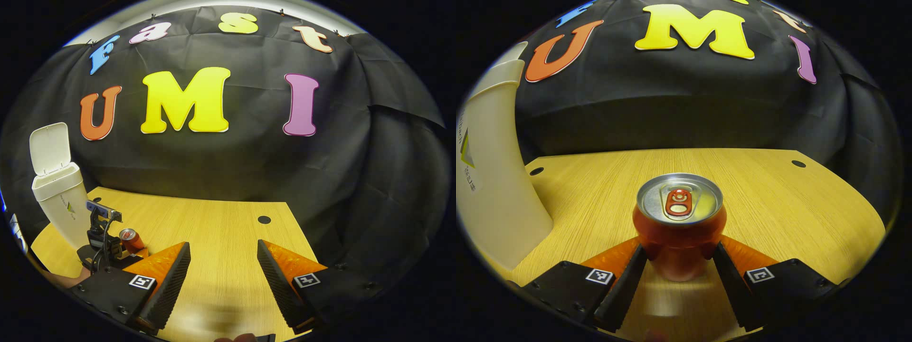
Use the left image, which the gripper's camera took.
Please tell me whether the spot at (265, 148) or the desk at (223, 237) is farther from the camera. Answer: The more distant is the spot at (265, 148).
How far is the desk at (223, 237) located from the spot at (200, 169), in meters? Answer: Around 0.323 m.
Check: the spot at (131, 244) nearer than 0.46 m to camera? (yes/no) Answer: yes
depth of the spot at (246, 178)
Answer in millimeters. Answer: I'd estimate 651 mm.
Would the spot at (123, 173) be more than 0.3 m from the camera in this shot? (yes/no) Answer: yes
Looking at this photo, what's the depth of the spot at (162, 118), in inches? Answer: The camera is 20.6 in from the spot at (162, 118).
